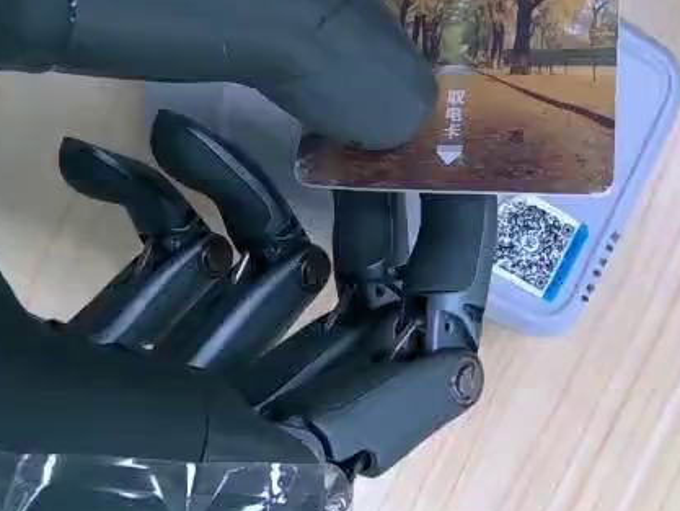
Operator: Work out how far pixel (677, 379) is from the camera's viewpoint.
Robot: 8.6 inches.
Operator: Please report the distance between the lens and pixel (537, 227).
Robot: 7.0 inches.
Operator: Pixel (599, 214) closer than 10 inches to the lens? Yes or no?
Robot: Yes.
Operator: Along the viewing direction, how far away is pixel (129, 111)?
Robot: 7.6 inches.
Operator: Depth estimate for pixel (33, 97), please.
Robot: 7.5 inches.
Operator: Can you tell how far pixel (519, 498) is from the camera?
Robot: 8.5 inches.
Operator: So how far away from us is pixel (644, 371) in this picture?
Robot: 8.5 inches.
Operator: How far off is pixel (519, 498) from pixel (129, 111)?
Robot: 6.3 inches.
